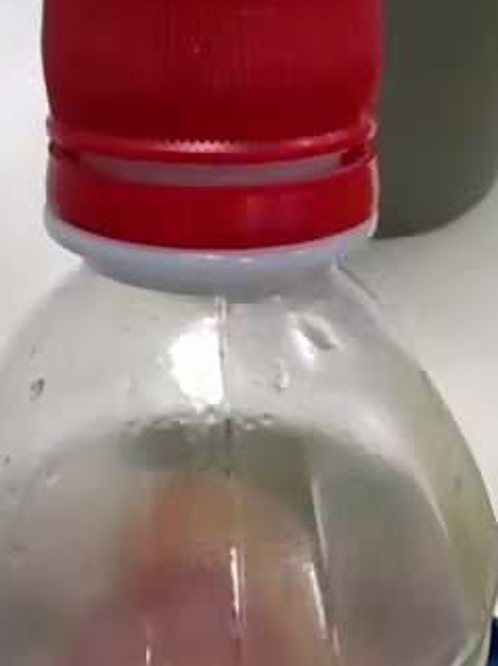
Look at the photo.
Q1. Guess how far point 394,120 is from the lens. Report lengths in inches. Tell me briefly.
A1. Somewhere near 13.1 in.

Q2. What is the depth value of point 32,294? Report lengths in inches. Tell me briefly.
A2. 15.0 in, roughly.

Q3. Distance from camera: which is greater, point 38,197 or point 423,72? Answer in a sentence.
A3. Point 38,197 is further.

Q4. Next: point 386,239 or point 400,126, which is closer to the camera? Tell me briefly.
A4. Should be point 400,126.

